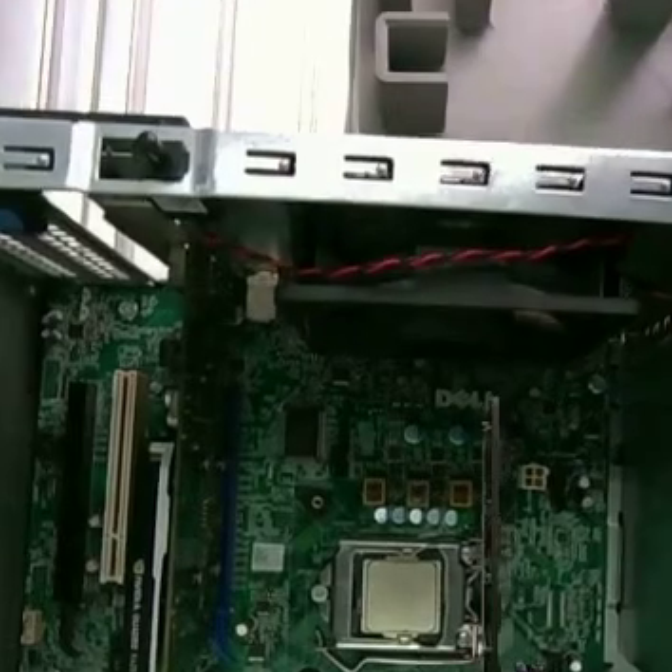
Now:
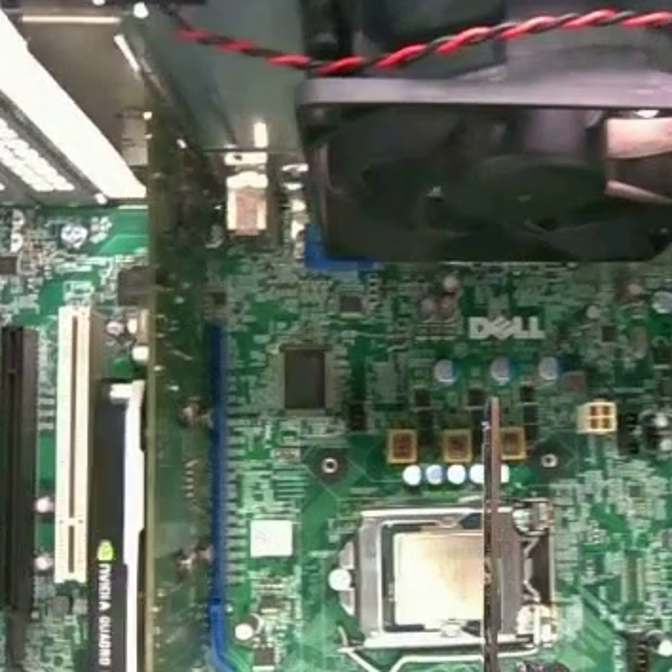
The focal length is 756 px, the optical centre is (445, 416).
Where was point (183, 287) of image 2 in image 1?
[207, 368]
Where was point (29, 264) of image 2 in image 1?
[93, 331]
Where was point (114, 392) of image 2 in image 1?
[152, 447]
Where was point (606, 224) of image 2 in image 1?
[529, 341]
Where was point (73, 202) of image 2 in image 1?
[128, 284]
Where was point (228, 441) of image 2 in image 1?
[239, 478]
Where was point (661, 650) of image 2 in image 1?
[572, 667]
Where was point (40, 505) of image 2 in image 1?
[92, 521]
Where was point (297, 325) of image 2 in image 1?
[298, 389]
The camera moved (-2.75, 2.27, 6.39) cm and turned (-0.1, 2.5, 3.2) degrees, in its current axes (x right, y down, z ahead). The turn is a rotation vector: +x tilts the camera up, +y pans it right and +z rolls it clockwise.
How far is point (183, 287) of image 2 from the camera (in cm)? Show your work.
Same point in image 1: (207, 368)
Lens distortion: small
With the camera's turn undone = (207, 368) rotated by (0.1, -2.5, -3.2) degrees = (168, 380)
Shift in y = 380 - 287 = 93 px
Pixels from centre = 380 - 416 = -36 px
Depth = (focal length * move down - pixels from centre * move ahead) / shift = (756 * 2.27 - (-36) * 6.39) / 93 = (1716.12 - (-230.04)) / 93 = 1946.16 / 93 = 20.9 cm
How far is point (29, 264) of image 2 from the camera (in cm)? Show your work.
Same point in image 1: (93, 331)
Lens distortion: small
With the camera's turn undone = (93, 331) rotated by (0.1, -2.5, -3.2) degrees = (48, 349)
Shift in y = 349 - 264 = 85 px
Pixels from centre = 349 - 416 = -67 px
Depth = (focal length * move down - pixels from centre * move ahead) / shift = (756 * 2.27 - (-67) * 6.39) / 85 = (1716.12 - (-428.13)) / 85 = 2144.25 / 85 = 25.2 cm
